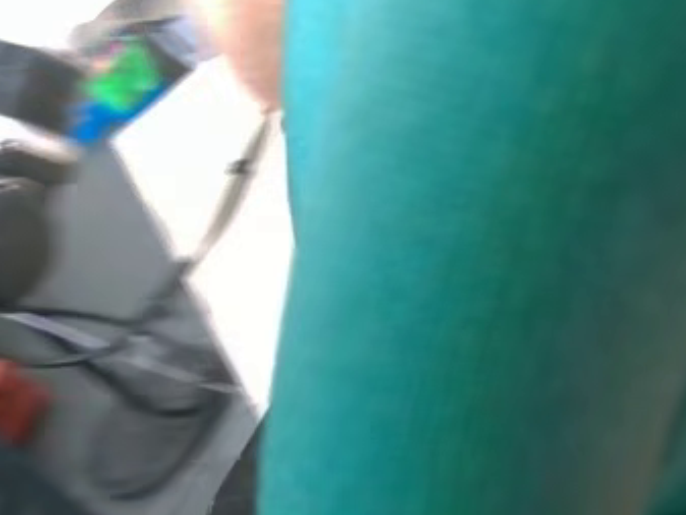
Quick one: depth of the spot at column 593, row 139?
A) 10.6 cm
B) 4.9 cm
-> B
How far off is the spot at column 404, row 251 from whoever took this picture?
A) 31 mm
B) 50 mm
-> B
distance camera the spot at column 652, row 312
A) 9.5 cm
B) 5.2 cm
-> B
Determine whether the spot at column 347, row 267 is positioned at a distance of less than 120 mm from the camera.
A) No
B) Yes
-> B
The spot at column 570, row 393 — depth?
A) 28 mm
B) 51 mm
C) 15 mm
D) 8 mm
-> B
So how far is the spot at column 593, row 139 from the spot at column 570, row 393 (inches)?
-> 0.6 in
